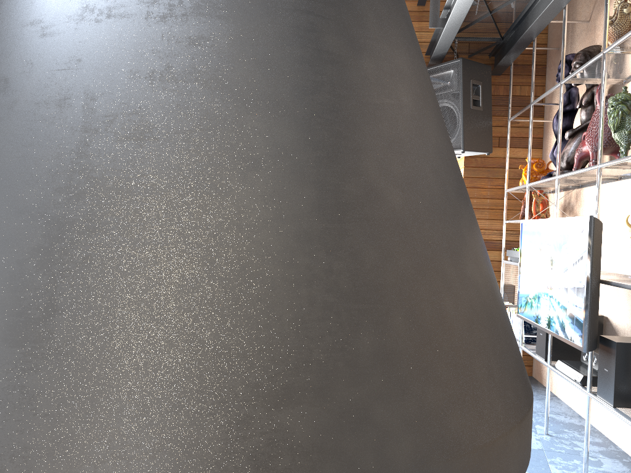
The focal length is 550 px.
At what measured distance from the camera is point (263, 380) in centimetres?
53

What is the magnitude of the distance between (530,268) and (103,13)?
3.17 meters

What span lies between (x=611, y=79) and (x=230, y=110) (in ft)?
10.7

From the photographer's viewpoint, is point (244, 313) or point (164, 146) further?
point (164, 146)

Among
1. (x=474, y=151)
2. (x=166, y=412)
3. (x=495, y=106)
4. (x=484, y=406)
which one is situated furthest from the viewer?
(x=495, y=106)

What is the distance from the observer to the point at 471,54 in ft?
15.3

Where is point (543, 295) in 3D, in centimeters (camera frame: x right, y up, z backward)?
(130, -34, -311)

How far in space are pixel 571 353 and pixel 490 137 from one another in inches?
70.2

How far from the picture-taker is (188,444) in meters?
0.50

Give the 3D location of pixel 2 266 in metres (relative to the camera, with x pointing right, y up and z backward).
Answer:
(-0.32, -0.03, -0.55)

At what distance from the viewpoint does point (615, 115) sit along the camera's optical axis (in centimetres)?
254

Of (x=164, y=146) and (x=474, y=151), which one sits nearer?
(x=164, y=146)

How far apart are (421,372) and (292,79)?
0.37 m

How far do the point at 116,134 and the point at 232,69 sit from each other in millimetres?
152

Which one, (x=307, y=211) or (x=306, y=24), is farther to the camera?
(x=306, y=24)

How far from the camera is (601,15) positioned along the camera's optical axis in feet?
11.9

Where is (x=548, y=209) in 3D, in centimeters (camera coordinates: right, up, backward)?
(174, 19, -408)

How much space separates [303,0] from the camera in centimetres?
70

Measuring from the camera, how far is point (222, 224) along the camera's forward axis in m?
0.57

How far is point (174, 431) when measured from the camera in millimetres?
498

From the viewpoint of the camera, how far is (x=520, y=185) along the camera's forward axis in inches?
158

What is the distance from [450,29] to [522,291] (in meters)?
1.80

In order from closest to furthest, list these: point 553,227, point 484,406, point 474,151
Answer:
point 484,406 < point 553,227 < point 474,151
